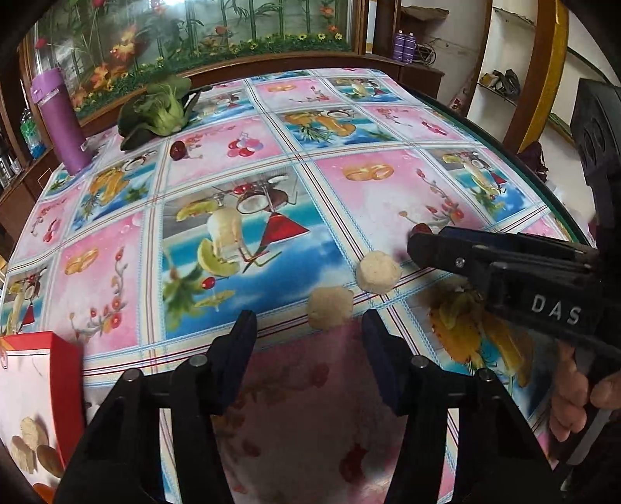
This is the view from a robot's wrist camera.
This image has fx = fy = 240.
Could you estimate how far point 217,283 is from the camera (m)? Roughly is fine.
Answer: The depth is 0.14 m.
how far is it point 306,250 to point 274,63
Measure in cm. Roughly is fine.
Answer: Estimated: 120 cm.
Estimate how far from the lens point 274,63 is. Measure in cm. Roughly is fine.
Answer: About 88 cm.
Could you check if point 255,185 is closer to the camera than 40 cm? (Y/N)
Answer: Y
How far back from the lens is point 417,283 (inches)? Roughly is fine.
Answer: 6 in from the camera.
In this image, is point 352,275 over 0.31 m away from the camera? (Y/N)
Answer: N
